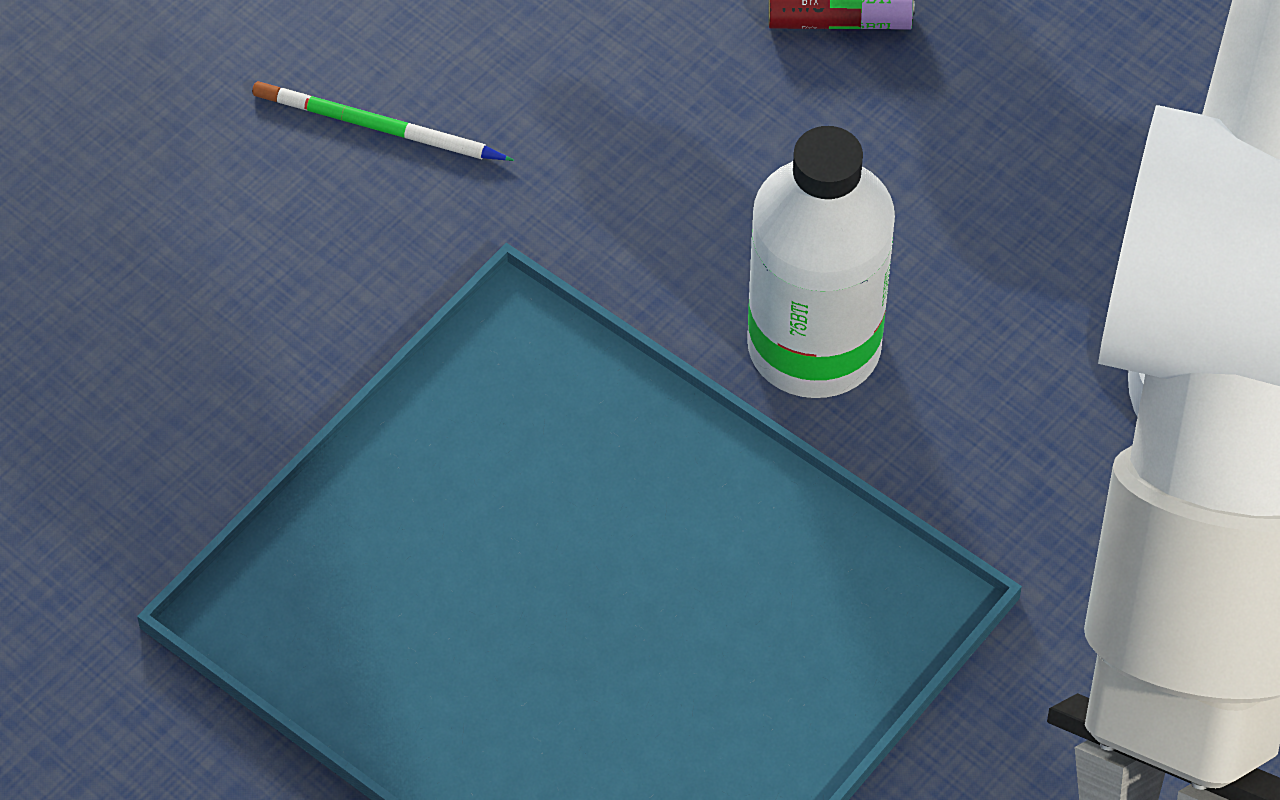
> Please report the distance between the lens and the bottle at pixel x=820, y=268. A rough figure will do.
The camera is separated from the bottle at pixel x=820, y=268 by 1.7 m.
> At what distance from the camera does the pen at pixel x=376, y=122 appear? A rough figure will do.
The distance from the camera to the pen at pixel x=376, y=122 is 1.8 m.
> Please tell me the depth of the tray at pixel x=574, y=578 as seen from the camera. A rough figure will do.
Looking through the camera, the tray at pixel x=574, y=578 is about 1.7 m away.
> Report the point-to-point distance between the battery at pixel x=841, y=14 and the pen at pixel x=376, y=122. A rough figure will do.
The straight-line distance between the battery at pixel x=841, y=14 and the pen at pixel x=376, y=122 is 0.2 m.
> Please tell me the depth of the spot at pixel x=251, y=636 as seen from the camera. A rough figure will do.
The spot at pixel x=251, y=636 is at a depth of 1.7 m.
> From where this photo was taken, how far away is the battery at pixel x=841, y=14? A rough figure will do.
The battery at pixel x=841, y=14 appears at a camera distance of 1.8 m.
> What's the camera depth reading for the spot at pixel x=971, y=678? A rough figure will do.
The distance from the camera to the spot at pixel x=971, y=678 is 1.7 m.
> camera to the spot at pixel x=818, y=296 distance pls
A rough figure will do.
The range from the camera to the spot at pixel x=818, y=296 is 1.7 m.
